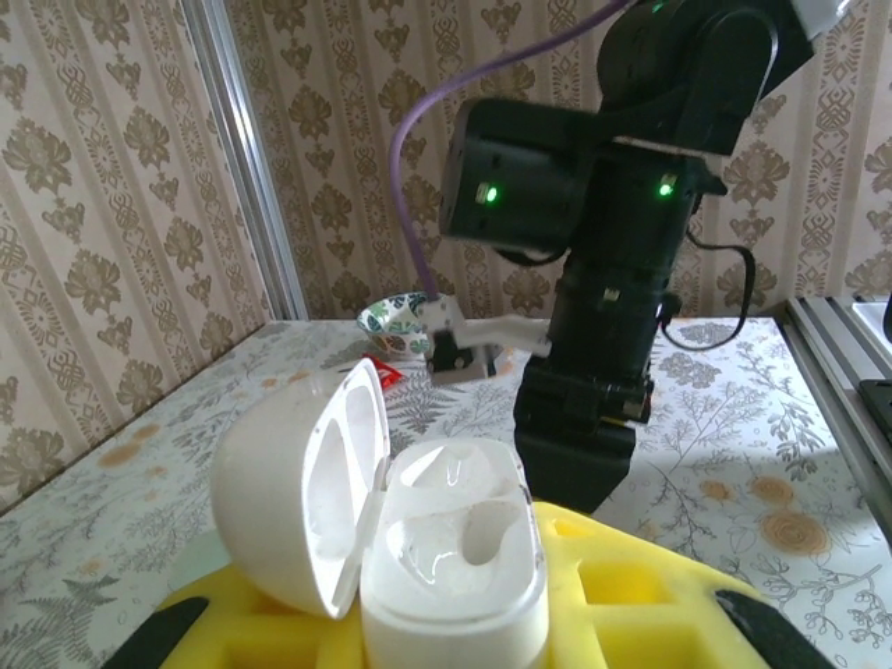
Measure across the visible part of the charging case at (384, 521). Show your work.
Physical span ≈ 4.0 cm
Endpoints: (231, 428), (548, 622)
Span in the image = √((548 − 231)² + (622 − 428)²) = 372 px
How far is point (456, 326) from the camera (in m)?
0.311
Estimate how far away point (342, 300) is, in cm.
88.0
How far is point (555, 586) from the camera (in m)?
0.062
